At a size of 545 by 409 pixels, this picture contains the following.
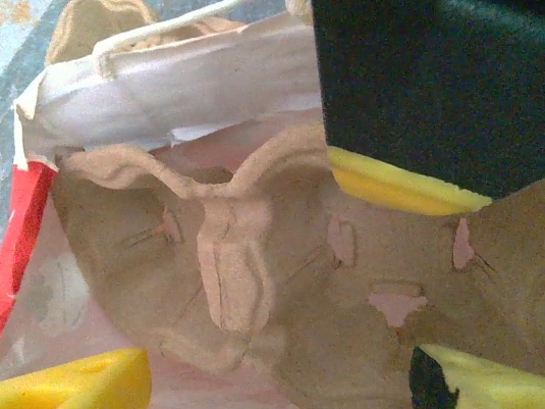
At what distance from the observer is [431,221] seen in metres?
0.137

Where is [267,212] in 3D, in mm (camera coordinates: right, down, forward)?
(-2, 3, 130)

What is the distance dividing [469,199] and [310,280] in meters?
0.077

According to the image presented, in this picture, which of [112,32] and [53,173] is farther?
[112,32]

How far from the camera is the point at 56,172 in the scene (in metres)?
0.160

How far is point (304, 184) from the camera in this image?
0.135 meters

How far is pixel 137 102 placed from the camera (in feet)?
0.503

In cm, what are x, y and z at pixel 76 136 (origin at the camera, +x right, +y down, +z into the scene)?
(-8.0, -2.8, 16.3)

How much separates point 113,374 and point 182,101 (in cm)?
10.7

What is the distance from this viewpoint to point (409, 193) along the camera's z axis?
3.32 inches

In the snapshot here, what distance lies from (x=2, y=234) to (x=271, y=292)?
48.5 centimetres

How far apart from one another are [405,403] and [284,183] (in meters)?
0.081

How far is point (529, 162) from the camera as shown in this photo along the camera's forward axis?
68mm

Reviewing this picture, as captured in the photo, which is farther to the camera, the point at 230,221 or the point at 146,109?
the point at 146,109

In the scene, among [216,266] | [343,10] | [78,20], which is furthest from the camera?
[78,20]

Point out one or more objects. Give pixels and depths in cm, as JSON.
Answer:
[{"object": "brown pulp cup carrier", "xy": [254, 268], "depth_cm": 13.3}]

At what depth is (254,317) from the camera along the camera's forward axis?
13.8 cm

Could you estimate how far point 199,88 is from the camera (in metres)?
0.149
